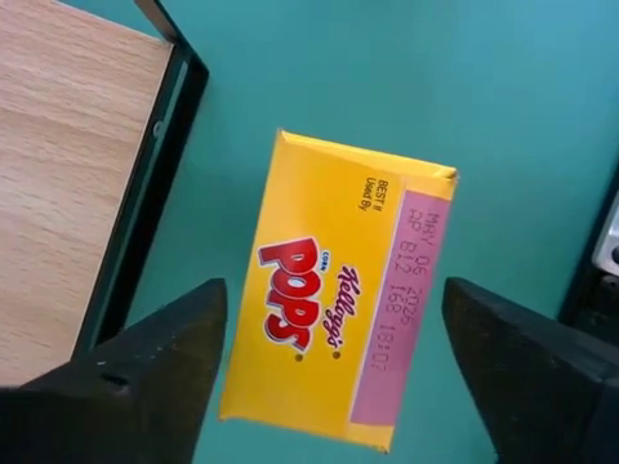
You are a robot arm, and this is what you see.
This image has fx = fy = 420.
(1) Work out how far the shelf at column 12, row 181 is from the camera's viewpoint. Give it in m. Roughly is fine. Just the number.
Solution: 0.17
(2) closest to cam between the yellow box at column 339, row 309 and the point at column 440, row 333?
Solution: yellow box at column 339, row 309
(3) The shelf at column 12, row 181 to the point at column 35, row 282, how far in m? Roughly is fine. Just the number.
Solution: 0.04
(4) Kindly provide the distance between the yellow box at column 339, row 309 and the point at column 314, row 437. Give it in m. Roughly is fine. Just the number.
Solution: 0.16
